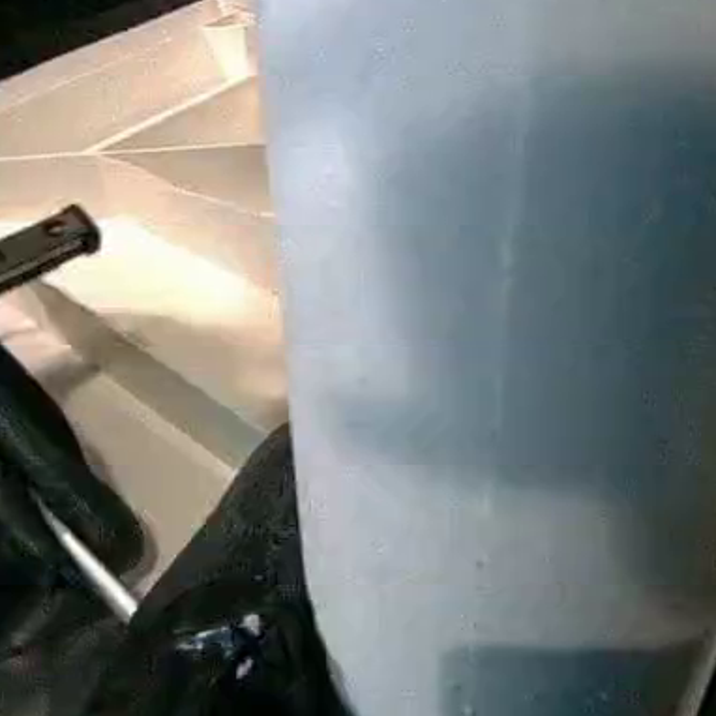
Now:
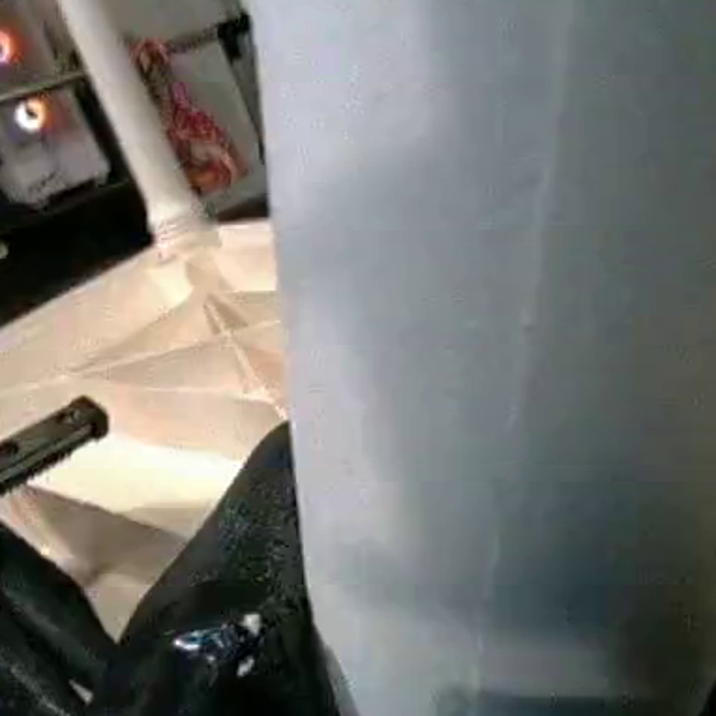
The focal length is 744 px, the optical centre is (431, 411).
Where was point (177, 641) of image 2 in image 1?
on the gripper
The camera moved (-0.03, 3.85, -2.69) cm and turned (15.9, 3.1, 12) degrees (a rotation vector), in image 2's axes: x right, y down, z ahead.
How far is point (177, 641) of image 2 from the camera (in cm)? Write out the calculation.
Match in image 1: it moves with the camera, so can't triangulate
Estimated depth ≈ 6.4 cm
